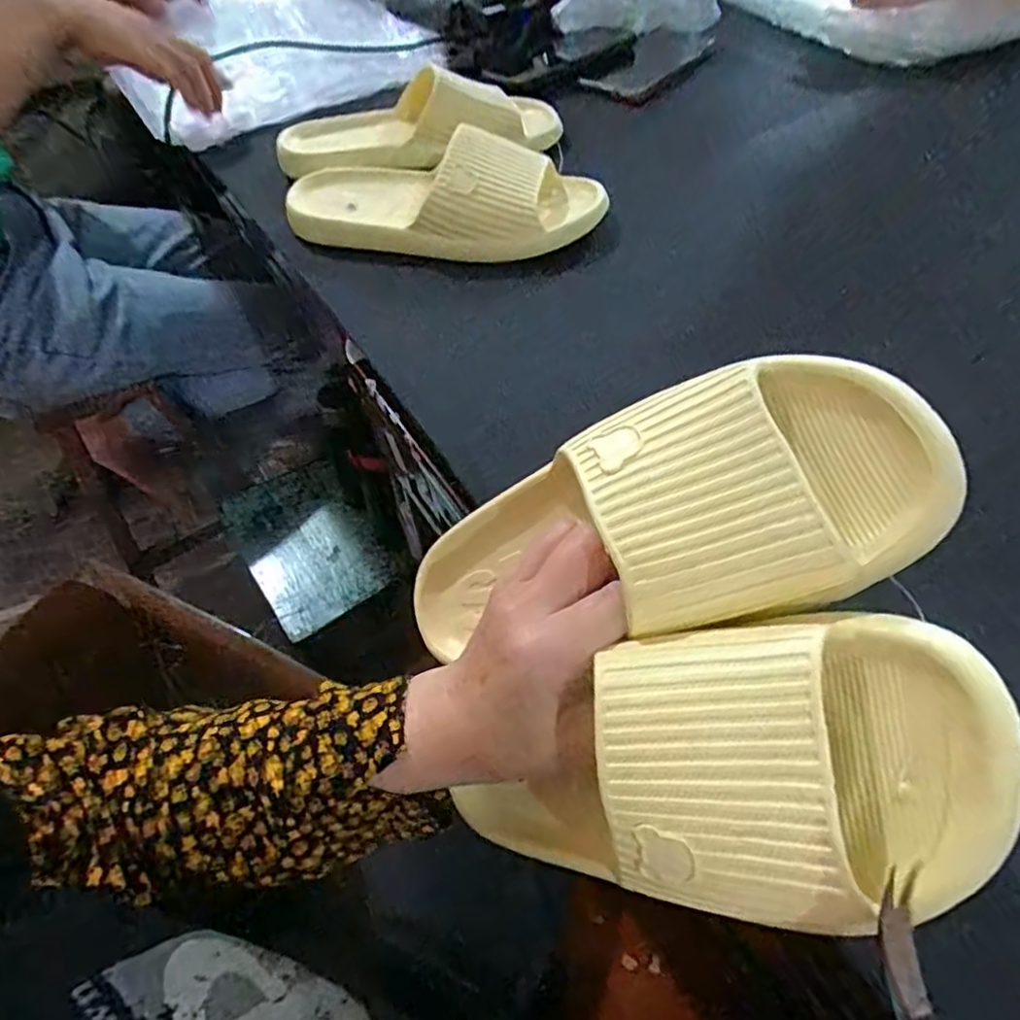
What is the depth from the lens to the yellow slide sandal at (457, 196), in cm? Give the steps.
Edges: (295, 180), (605, 216)
Actual size across the view: about 23.8 cm
Apparent size = sqrt((605 - 295)^2 + (216 - 180)^2) = 312 px
Focal length: about 660 px
Distance = focal length * actual size / apparent size = 660 * 23.8 / 312 = 50.3 cm
